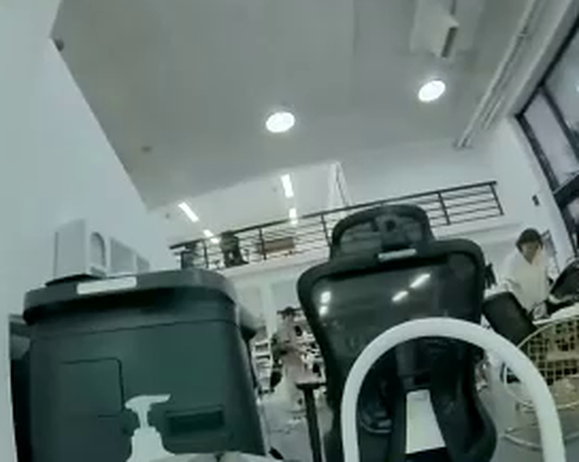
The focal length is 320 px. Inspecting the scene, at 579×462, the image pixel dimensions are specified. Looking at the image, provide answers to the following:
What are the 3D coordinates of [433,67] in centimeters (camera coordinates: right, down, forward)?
(229.5, -260.7, 494.6)

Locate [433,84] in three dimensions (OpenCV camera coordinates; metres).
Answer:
(2.379, -2.435, 5.197)

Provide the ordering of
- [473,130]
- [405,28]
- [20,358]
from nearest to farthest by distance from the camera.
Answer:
[20,358]
[405,28]
[473,130]

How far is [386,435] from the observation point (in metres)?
0.76

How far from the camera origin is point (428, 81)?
520.3cm

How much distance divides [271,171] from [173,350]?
6014 mm

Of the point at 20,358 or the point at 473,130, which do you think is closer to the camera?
the point at 20,358

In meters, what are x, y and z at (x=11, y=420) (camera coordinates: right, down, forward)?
(-0.555, 0.367, 0.421)

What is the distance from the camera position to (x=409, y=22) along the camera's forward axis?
423.2 centimetres

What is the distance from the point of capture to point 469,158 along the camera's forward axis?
20.556 ft

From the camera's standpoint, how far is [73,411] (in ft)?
1.61

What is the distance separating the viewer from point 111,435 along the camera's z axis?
488mm

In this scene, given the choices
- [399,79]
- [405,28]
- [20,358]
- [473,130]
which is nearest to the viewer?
[20,358]

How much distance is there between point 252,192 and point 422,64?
3706 millimetres

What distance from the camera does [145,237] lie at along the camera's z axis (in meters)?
3.34

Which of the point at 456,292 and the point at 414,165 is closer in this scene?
the point at 456,292

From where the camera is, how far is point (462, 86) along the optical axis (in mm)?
5312

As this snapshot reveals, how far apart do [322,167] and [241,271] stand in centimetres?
261.7

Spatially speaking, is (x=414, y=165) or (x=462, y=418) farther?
(x=414, y=165)

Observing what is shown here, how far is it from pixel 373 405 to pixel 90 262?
1.88 m

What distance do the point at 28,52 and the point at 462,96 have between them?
6359 millimetres

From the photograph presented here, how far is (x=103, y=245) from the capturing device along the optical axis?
2.07 m

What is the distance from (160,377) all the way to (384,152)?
6.64 m
